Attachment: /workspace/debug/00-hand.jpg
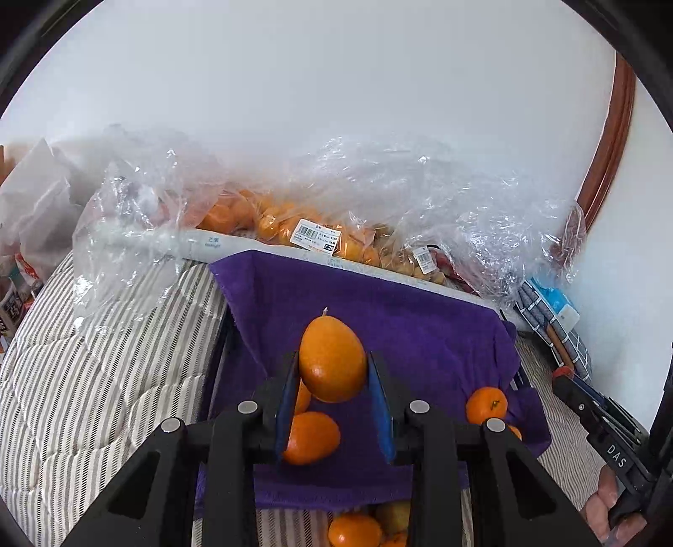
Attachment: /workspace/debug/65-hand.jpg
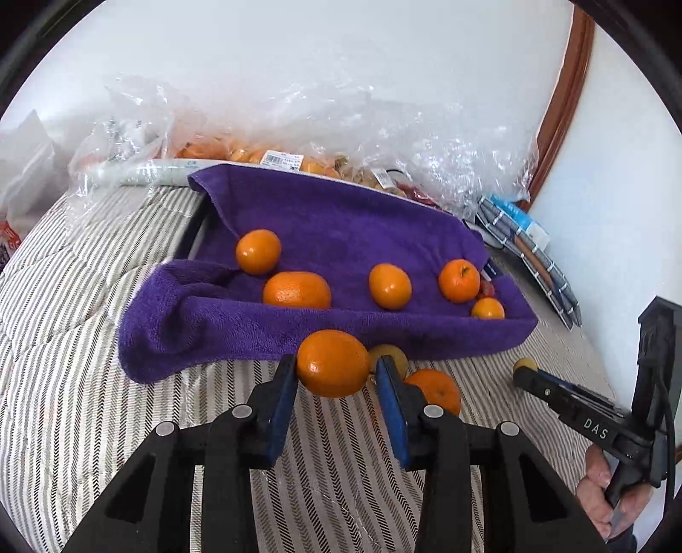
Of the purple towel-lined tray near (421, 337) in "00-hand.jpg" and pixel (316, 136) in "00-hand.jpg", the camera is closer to the purple towel-lined tray near (421, 337) in "00-hand.jpg".
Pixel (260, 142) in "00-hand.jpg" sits 31 cm from the camera.
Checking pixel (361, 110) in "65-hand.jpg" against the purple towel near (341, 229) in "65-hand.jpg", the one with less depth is the purple towel near (341, 229) in "65-hand.jpg".
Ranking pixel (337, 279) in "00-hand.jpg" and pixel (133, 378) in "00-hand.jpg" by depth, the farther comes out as pixel (337, 279) in "00-hand.jpg".
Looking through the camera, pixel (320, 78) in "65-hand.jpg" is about 31 cm away.
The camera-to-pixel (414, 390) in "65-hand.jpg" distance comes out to 9 cm.
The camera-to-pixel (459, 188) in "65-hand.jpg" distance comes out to 37 cm.
